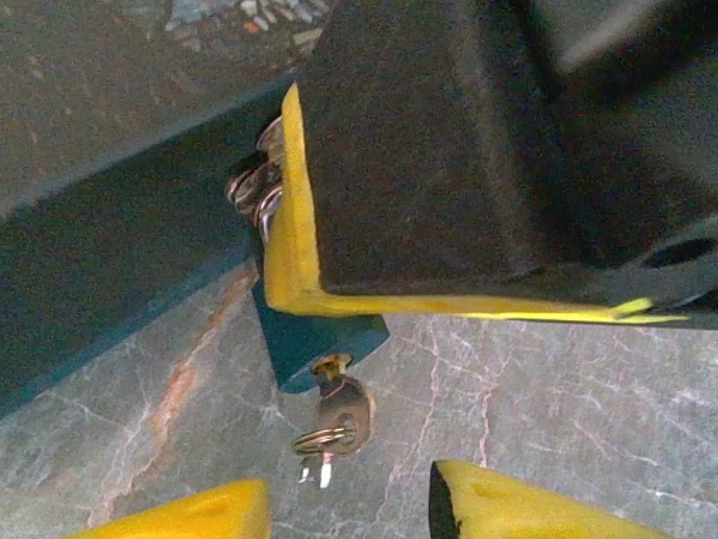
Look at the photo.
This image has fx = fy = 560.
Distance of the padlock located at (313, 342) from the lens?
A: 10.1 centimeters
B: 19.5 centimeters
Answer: A
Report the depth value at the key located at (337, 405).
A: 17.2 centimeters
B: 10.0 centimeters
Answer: B
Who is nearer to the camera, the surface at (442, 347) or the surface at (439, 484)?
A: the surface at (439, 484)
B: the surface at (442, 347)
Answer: A
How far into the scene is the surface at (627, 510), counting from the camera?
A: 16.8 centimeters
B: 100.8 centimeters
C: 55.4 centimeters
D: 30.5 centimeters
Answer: A
